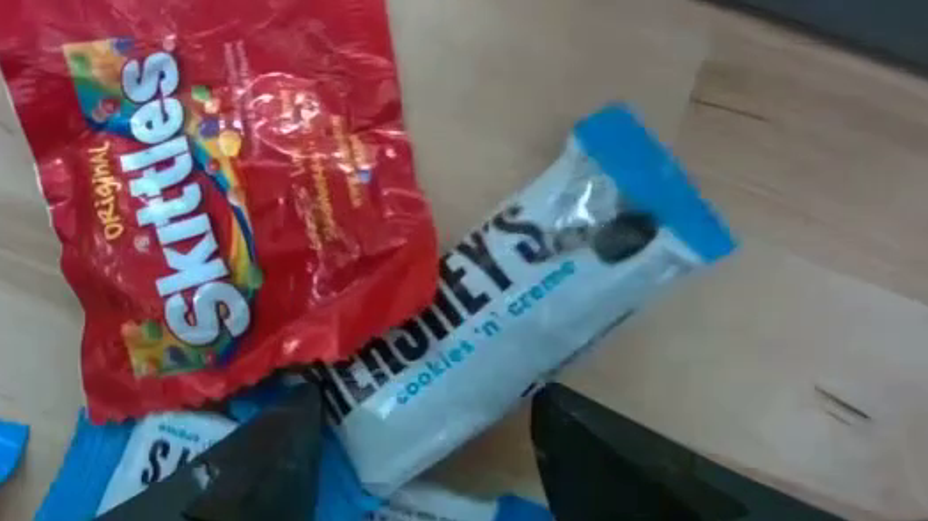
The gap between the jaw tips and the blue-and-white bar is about 0.025m.
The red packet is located 0.058m from the end effector's fingertips.
